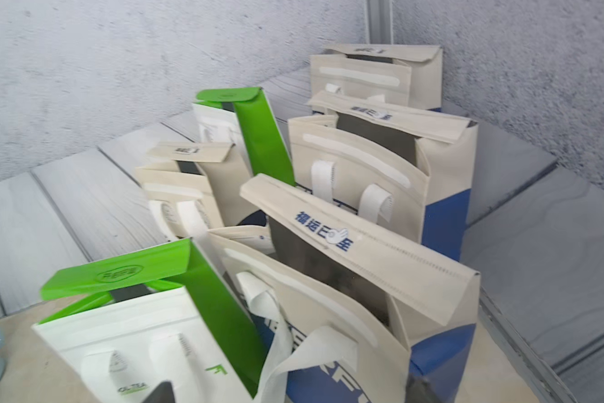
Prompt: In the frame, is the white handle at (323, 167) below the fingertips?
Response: no

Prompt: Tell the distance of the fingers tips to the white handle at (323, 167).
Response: 0.252 m

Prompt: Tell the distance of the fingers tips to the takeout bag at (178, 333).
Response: 0.152 m

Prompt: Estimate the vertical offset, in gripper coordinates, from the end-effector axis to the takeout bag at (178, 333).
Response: down 0.083 m

